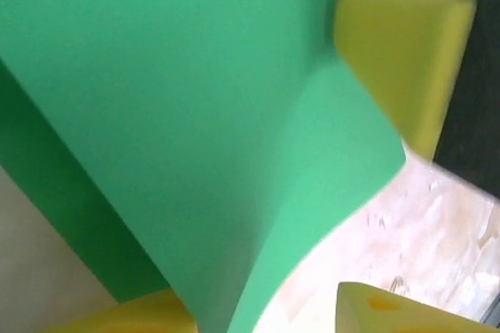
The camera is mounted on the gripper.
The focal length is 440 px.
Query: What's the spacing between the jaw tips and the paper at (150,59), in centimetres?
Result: Around 5.6 cm to the paper at (150,59).
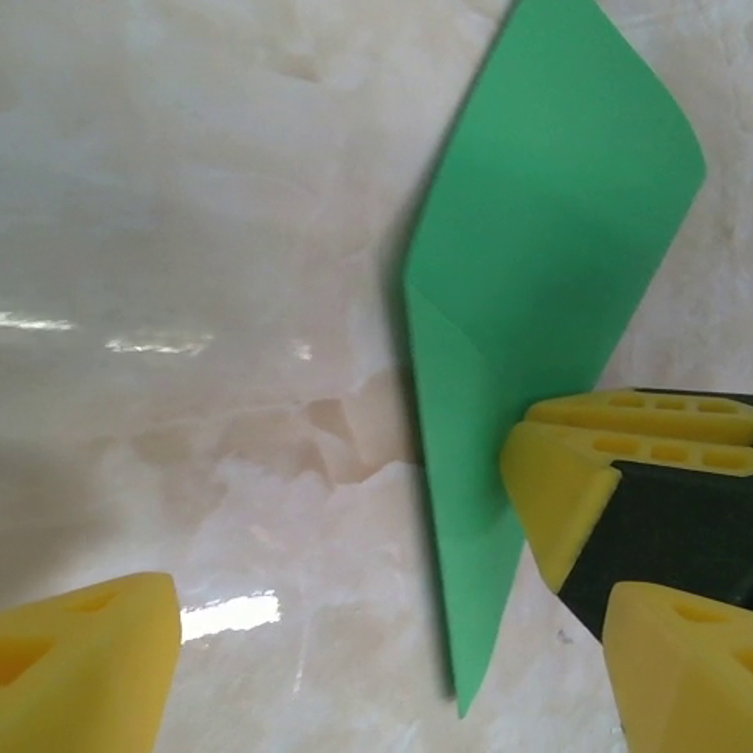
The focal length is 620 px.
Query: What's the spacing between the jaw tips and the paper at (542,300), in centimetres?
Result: Around 11.1 cm to the paper at (542,300).
